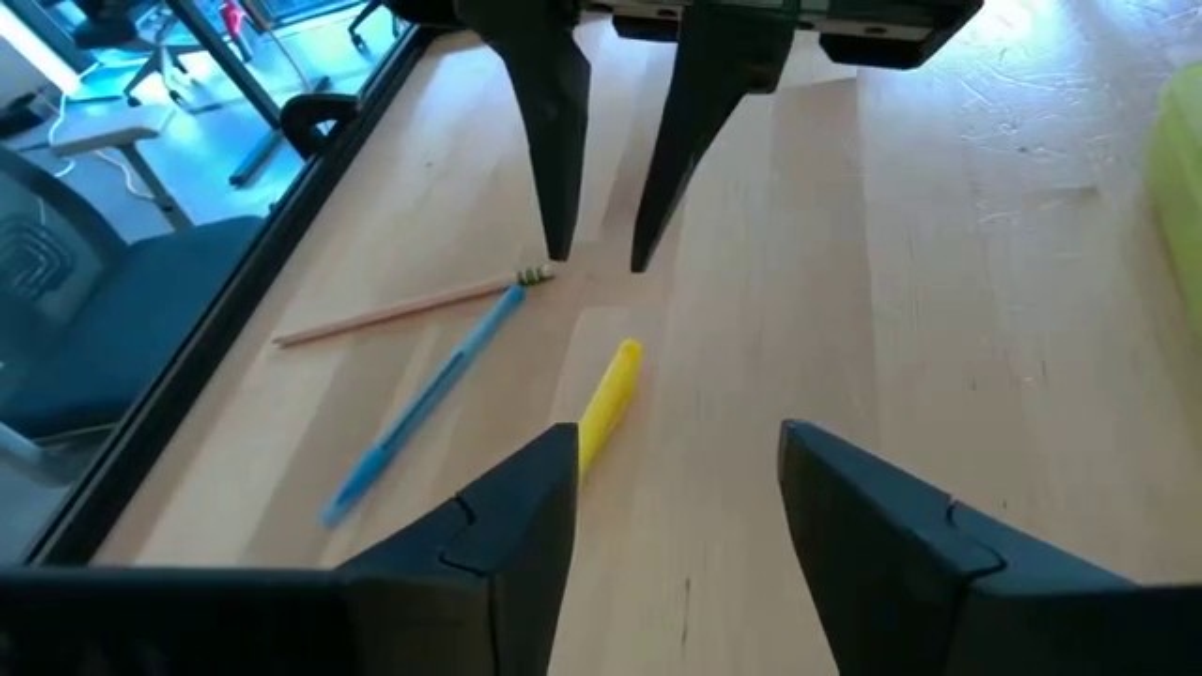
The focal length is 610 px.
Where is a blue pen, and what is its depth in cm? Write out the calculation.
Position in the image: (372, 462)
Endpoints: (325, 522), (517, 286)
Span in pixels = √((517 - 325)² + (522 - 286)²) = 304 px
Real span ≈ 15.2 cm
Distance from the camera = focal length × real span / span in pixels = 610 × 15.2 / 304 = 30.5 cm
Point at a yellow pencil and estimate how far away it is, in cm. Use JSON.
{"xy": [603, 414], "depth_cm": 26.3}
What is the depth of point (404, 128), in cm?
51.2
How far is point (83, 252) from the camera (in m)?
1.343
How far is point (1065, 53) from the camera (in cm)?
32.8
